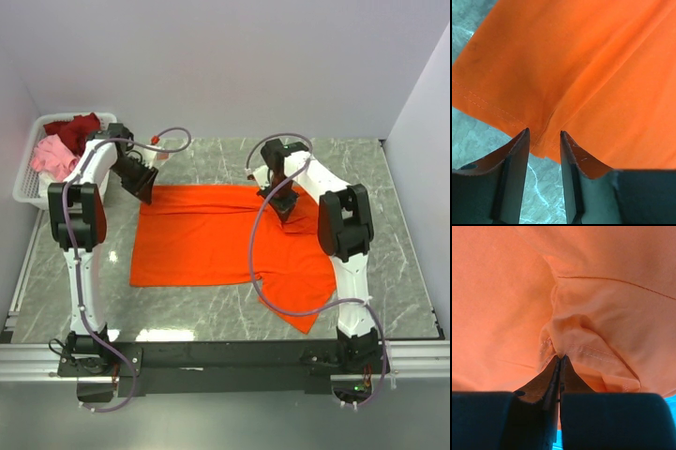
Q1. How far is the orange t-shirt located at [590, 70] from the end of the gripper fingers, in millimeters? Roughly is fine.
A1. 72

